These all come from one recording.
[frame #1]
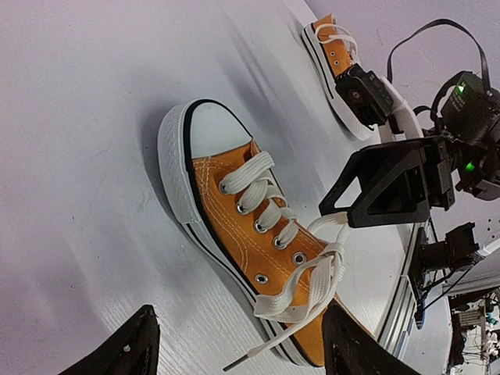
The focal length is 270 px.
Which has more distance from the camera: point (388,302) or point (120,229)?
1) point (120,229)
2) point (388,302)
2

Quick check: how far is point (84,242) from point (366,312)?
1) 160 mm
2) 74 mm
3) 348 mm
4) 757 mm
3

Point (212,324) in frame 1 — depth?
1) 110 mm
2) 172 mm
2

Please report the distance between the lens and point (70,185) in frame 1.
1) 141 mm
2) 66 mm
1

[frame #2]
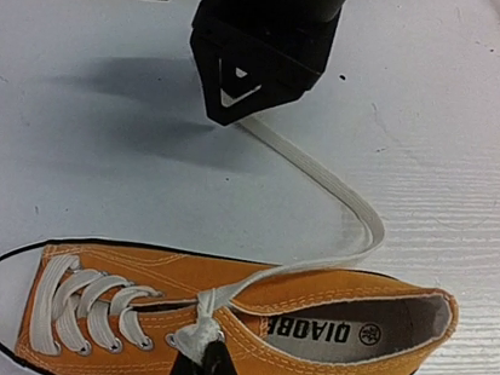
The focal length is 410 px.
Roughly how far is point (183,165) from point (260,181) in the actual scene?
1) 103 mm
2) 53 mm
2

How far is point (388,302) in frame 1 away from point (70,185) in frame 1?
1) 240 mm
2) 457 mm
2

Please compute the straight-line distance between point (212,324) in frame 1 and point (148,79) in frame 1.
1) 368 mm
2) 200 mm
2

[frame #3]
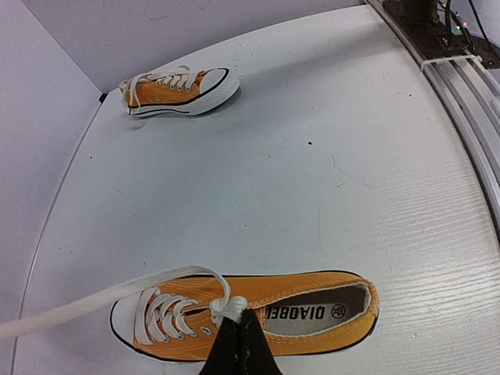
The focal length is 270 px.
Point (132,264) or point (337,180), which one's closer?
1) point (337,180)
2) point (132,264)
1

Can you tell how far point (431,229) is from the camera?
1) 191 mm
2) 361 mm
1

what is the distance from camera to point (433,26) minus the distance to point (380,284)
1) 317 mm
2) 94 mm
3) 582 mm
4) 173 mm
2

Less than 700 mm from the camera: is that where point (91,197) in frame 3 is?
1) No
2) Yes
2

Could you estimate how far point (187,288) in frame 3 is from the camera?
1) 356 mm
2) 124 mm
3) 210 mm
3

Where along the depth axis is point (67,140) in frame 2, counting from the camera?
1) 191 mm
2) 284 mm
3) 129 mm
2

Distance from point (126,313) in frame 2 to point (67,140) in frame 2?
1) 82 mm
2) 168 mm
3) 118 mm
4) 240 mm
2

